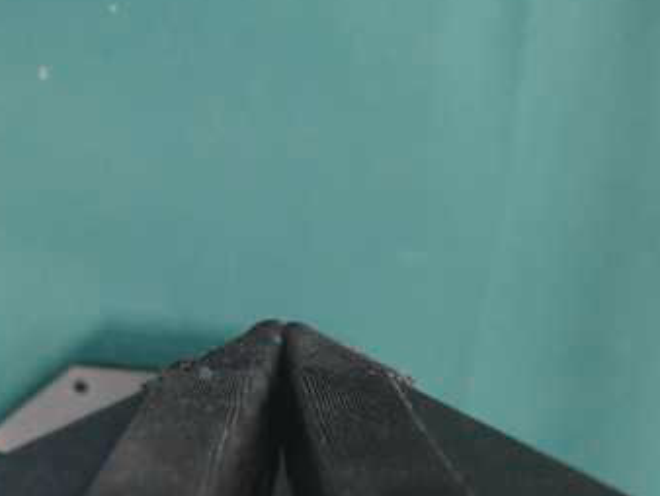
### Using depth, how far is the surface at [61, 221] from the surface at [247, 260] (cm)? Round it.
6 cm.

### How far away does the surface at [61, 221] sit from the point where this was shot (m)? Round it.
0.36 m.

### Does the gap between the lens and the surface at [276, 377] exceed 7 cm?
Yes.

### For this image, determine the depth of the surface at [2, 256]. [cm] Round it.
36 cm.

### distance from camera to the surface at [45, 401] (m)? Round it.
0.35 m.

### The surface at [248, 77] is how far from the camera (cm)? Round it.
36 cm.

